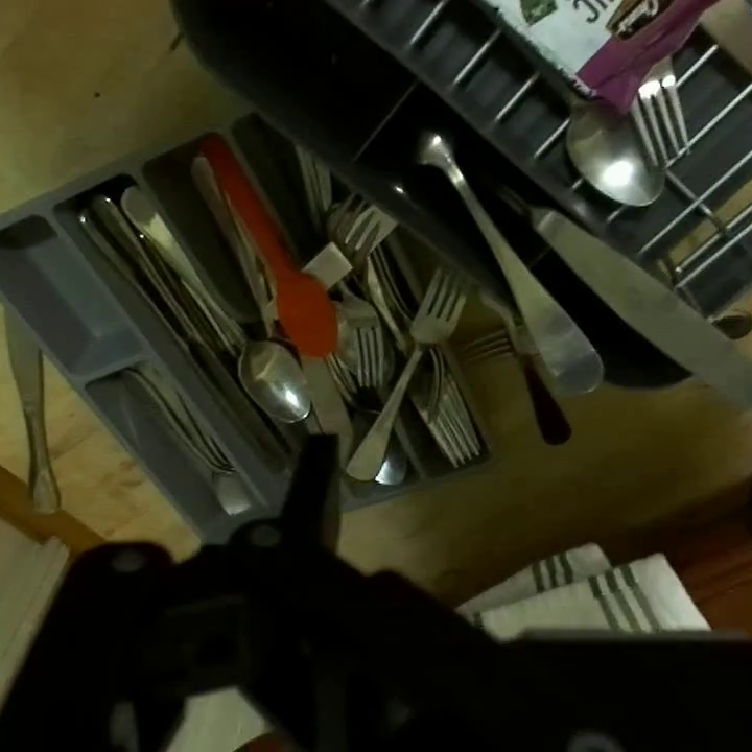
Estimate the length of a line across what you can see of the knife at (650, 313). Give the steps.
Physical size ≈ 2.2 cm
Edges: (637, 330), (669, 289)
Apparent size = √((669 − 637)² + (330 − 289)²) = 52 px
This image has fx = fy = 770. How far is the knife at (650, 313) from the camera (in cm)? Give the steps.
Distance from the camera = focal length × physical size / apparent size = 770 × 2.2 / 52 = 32.6 cm
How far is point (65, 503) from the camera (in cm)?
68.3
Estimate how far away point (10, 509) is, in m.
2.04
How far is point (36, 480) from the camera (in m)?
0.66
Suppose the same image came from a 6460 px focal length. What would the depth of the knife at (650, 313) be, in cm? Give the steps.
Distance from the camera = focal length × physical size / apparent size = 6460 × 2.2 / 52 = 273.3 cm
